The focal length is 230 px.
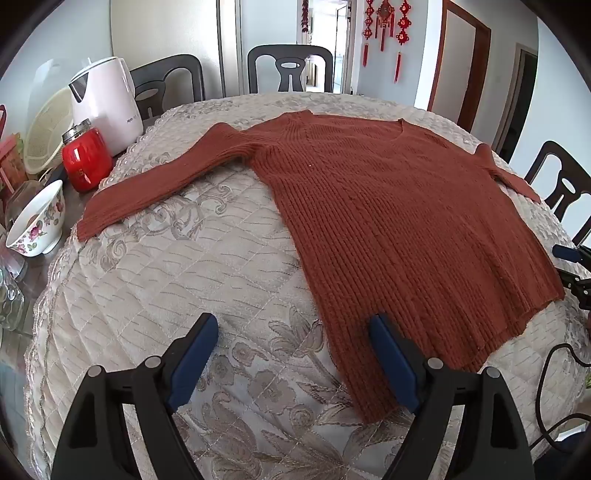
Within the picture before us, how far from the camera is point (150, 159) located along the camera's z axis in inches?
9.42

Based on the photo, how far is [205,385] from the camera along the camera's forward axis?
9.0cm

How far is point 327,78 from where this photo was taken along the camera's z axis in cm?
78.6

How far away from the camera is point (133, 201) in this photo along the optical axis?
0.17 m

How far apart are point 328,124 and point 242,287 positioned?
0.827ft

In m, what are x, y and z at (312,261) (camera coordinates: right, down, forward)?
(0.012, 0.005, 0.133)

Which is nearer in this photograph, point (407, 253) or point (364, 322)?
point (364, 322)

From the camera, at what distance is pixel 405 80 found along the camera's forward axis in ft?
5.10

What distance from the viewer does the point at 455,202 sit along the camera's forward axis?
177 mm

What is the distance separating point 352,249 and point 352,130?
208 mm

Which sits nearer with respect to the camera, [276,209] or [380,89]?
[276,209]

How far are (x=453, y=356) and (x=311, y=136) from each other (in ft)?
0.83

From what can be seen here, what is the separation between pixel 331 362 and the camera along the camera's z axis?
0.327 feet

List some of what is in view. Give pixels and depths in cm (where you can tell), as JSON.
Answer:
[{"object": "flowered bowl", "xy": [37, 221]}, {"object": "white kettle", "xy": [105, 96]}, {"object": "rust-red knitted sweater", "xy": [388, 206], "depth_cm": 16.1}, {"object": "dark chair", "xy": [290, 68], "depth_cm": 74.5}, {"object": "red jar", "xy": [85, 158]}]

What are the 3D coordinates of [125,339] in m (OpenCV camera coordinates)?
(-0.097, 0.050, 0.100)

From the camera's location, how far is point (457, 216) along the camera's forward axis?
0.16 meters

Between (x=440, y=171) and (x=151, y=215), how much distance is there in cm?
30.7

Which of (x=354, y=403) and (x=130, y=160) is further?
(x=130, y=160)
